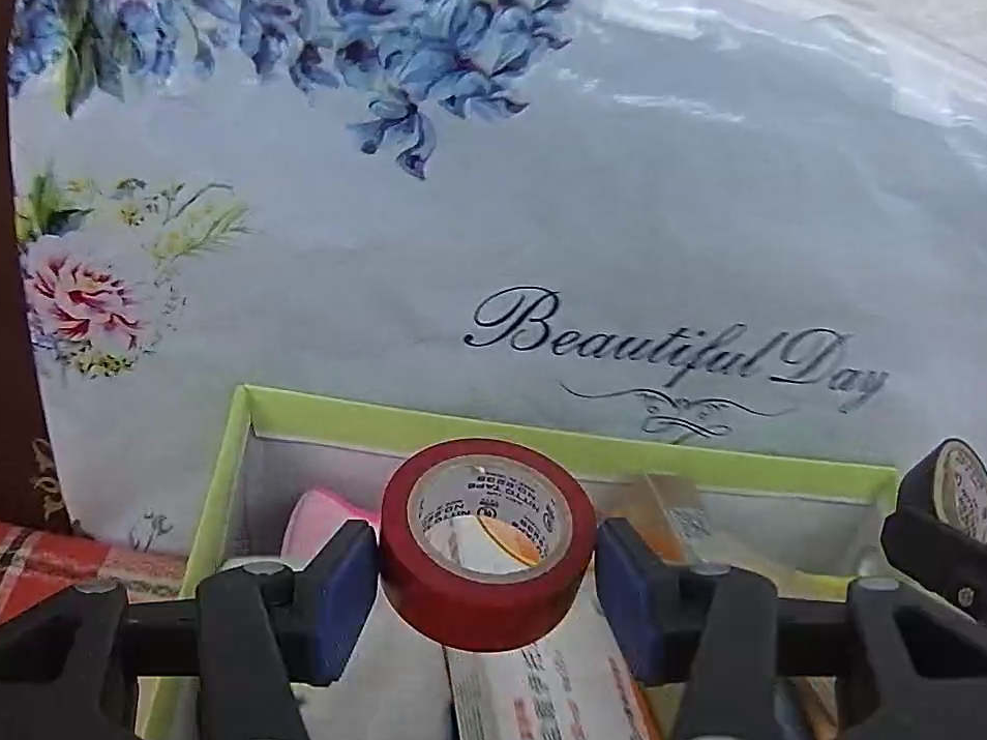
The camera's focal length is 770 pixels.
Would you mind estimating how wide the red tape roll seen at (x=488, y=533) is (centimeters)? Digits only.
3.6
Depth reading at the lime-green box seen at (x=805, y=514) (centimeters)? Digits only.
31.2
